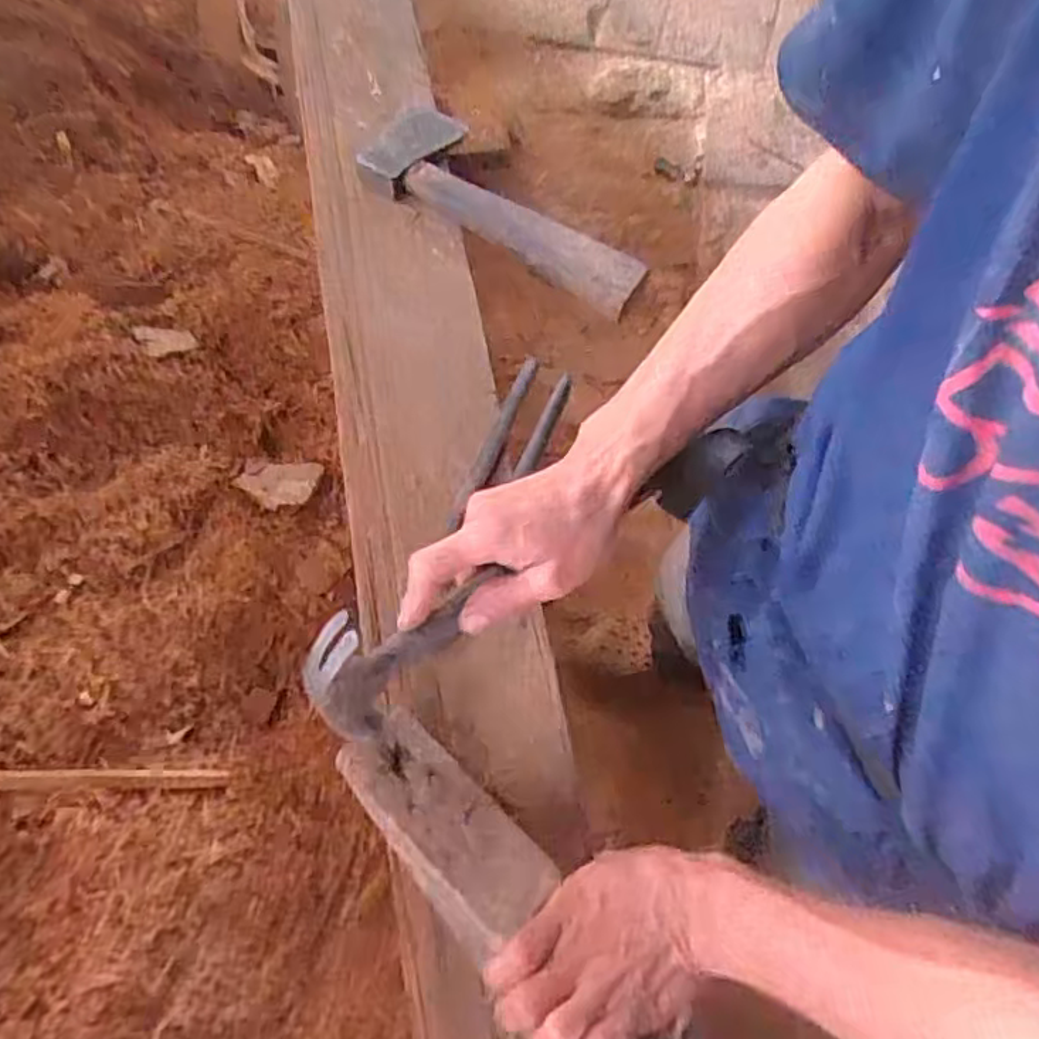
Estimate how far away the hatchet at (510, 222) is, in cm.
73.3
